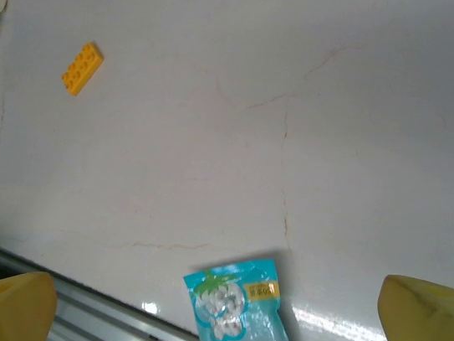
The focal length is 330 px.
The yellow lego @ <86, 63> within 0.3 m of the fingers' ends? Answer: nope
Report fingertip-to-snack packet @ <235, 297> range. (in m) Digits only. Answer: 0.196
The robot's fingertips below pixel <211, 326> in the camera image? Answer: nope
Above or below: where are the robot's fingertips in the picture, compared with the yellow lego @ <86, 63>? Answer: below
